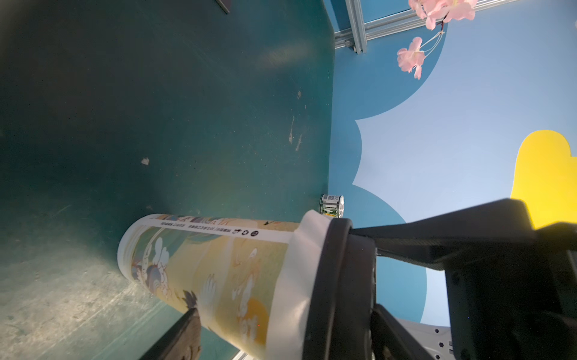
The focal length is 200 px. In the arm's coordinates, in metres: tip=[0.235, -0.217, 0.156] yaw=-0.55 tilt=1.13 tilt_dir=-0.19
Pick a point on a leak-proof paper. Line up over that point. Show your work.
Leak-proof paper: pixel (299, 281)
Spot straight below the gripper: (142, 250)
Error right in the image ≈ -0.008 m, after correcting for the viewing angle (in raw pixels, the point is right of the landing spot)
Error up in the image ≈ 0.016 m, after correcting for the viewing angle (in raw pixels, the point is below the landing spot)
Image right, in the arm's axes = (cos(yaw), sin(yaw)) = (cos(-0.55), sin(-0.55)) = (0.853, -0.523)
Image up, in the arm's axes = (-sin(yaw), cos(yaw)) = (0.523, 0.853)
Move = error right × image right + error up × image up = -0.008 × (0.853, -0.523) + 0.016 × (0.523, 0.853) = (0.002, 0.018) m
Goal = tip + move = (0.235, -0.217) + (0.002, 0.018) = (0.237, -0.199) m
Length of the move = √(0.002² + 0.018²) = 0.018 m
Lined up before moving (within 0.02 m)? 0.018 < 0.02, so yes
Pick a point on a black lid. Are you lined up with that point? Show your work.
Black lid: pixel (337, 281)
Spot straight below the gripper: (142, 250)
Error right in the image ≈ -0.002 m
Error up in the image ≈ 0.017 m, after correcting for the viewing angle (in raw pixels, the point is below the landing spot)
Image right, in the arm's axes = (cos(yaw), sin(yaw)) = (cos(-0.55), sin(-0.55)) = (0.853, -0.523)
Image up, in the arm's axes = (-sin(yaw), cos(yaw)) = (0.523, 0.853)
Move = error right × image right + error up × image up = -0.002 × (0.853, -0.523) + 0.017 × (0.523, 0.853) = (0.007, 0.016) m
Goal = tip + move = (0.235, -0.217) + (0.007, 0.016) = (0.242, -0.201) m
Length of the move = √(0.007² + 0.016²) = 0.017 m
Lined up (within 0.02 m)? 0.017 < 0.02, so yes
